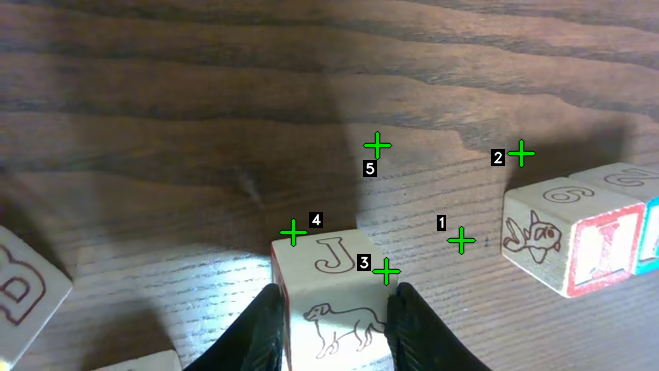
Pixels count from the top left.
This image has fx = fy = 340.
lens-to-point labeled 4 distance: 10.9 centimeters
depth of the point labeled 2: 12.6 centimeters
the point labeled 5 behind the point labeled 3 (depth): 2.1 centimeters
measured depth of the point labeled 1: 13.0 centimeters
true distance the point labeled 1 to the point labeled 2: 4.0 centimeters
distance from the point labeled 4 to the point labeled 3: 3.5 centimeters
